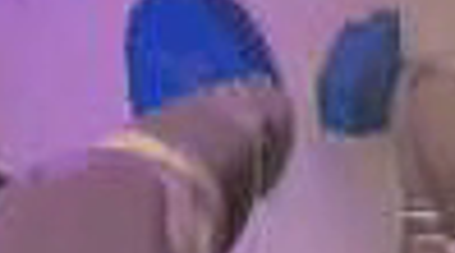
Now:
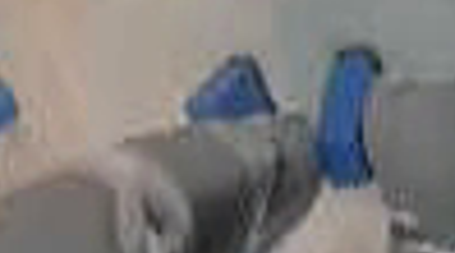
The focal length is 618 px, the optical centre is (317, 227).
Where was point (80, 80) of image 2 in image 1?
out of view
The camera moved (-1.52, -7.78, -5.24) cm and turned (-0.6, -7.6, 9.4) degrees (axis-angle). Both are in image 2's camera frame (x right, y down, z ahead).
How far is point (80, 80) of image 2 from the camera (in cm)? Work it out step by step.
Match in image 1: out of view, so can't triangulate
Estimated depth ≈ 20.8 cm
